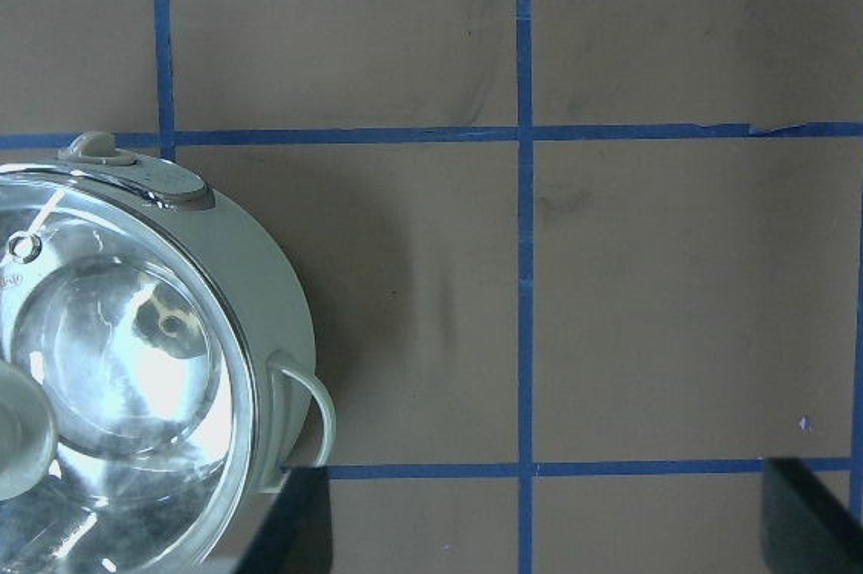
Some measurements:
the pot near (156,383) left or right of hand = left
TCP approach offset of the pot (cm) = 27.3
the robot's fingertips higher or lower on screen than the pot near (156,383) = lower
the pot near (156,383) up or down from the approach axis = down
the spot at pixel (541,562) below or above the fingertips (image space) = below
